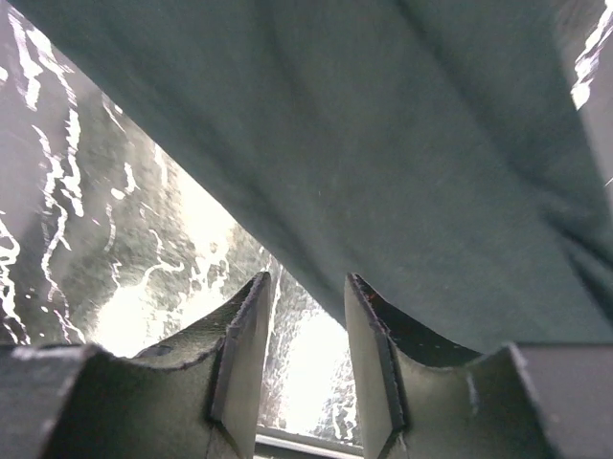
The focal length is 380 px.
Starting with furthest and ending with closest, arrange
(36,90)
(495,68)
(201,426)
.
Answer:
1. (36,90)
2. (495,68)
3. (201,426)

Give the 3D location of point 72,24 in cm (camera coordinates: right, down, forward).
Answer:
(-12.4, -10.9, 19.2)

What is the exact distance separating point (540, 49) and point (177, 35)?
177 mm

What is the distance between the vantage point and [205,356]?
0.071 metres

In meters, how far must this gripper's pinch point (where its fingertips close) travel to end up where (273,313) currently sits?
0.126

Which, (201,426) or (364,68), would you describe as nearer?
(201,426)

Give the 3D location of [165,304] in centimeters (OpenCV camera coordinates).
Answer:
(-10.7, 5.2, 27.5)

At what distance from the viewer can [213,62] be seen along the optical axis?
7.51 inches

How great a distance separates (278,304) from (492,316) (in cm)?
14.5

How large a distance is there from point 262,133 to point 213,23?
0.058 meters

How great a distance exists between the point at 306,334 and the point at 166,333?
110mm

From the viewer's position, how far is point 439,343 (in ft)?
0.263

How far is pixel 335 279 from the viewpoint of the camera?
0.801 ft

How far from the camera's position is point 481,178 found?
207 millimetres

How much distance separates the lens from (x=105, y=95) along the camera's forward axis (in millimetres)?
209

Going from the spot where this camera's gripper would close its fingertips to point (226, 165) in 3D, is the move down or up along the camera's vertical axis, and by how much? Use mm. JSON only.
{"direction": "up", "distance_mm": 59}

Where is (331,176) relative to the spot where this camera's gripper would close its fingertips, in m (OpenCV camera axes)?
(0.014, -0.052, 0.063)

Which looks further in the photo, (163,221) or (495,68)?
(163,221)

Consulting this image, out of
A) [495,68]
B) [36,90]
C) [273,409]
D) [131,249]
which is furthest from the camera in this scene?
[273,409]

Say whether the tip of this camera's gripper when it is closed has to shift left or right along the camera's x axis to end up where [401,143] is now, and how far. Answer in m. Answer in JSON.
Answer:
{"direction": "right", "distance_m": 0.051}

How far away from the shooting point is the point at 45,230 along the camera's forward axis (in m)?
0.257

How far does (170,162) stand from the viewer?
0.224 meters

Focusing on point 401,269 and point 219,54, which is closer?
point 219,54

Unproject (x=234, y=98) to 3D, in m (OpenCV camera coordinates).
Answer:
(-0.040, -0.071, 0.197)

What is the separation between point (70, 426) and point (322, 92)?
185 mm

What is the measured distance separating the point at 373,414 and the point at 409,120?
152 millimetres

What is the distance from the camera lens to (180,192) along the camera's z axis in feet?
0.761
